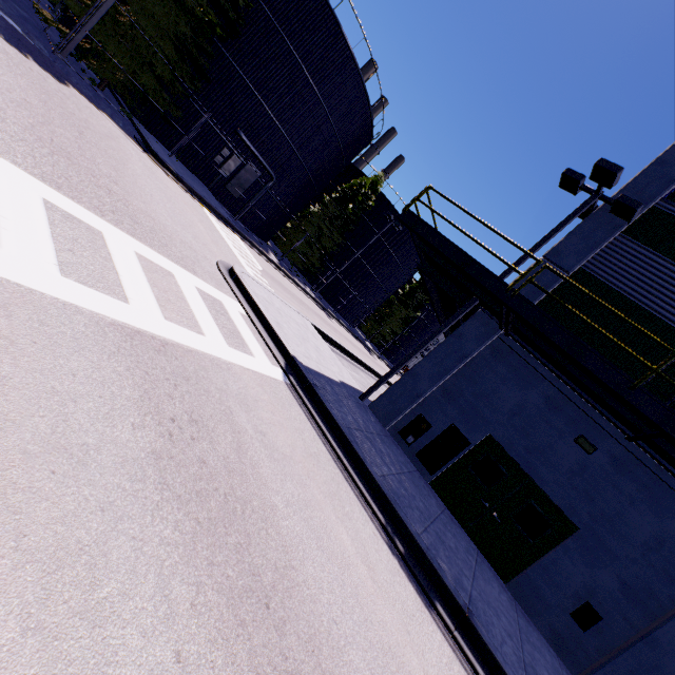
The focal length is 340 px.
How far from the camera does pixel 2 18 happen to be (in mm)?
10805

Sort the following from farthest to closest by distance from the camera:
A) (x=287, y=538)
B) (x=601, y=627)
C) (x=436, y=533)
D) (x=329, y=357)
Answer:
(x=329, y=357)
(x=601, y=627)
(x=436, y=533)
(x=287, y=538)

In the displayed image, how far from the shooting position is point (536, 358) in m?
10.0

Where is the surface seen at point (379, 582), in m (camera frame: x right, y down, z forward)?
(0.56, 3.30, 4.54)

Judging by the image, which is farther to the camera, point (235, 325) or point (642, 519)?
point (642, 519)

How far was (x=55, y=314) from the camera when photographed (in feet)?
10.9

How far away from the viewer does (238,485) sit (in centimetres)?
368

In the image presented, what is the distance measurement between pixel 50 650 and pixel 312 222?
3044 cm

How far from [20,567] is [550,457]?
35.3ft

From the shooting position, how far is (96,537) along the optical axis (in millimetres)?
2191

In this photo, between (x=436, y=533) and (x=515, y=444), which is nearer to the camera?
(x=436, y=533)

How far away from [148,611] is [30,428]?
1460 mm

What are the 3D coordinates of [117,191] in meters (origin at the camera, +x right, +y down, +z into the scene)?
(-4.93, -3.28, 7.57)

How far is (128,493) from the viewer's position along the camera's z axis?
259cm

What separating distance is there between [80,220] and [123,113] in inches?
629

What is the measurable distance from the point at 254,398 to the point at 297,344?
14.1ft

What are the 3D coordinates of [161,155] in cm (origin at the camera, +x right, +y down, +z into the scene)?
(-800, -828, 1537)

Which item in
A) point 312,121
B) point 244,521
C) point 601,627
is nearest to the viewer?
point 244,521

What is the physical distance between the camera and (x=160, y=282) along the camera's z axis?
5898mm

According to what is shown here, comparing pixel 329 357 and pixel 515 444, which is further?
pixel 329 357

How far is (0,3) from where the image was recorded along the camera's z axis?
11.9 meters

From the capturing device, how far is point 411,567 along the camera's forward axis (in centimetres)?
556

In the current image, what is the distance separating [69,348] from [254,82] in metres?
22.1
